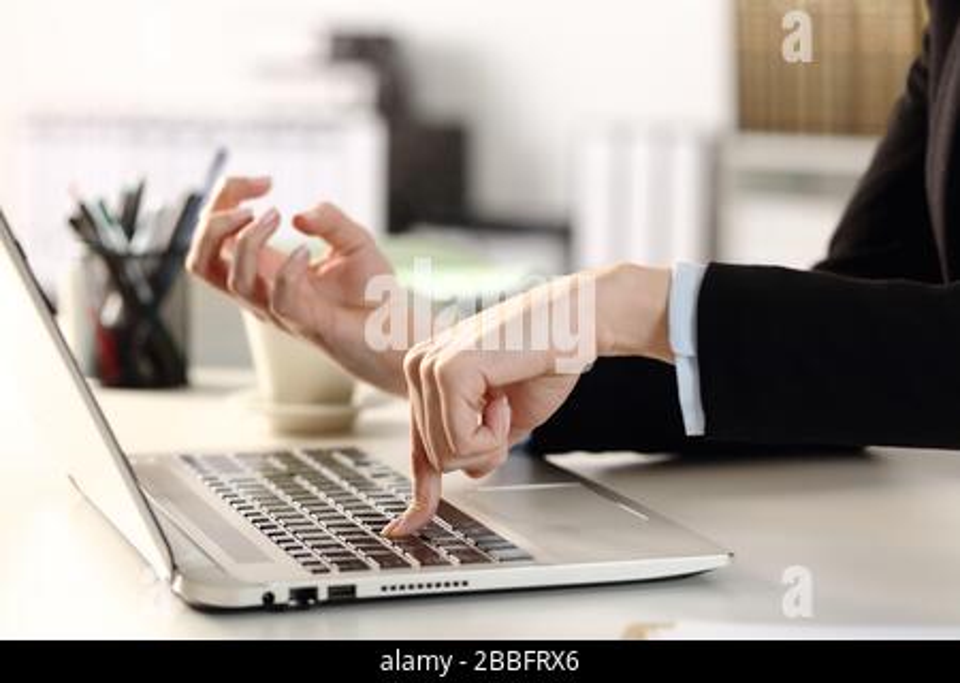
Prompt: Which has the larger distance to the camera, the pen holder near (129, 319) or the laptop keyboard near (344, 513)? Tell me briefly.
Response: The pen holder is deeper.

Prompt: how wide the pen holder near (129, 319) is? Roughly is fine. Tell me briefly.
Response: 0.1 metres, roughly.

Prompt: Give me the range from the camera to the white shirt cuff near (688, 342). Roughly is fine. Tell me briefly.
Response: Its depth is about 1.4 metres.

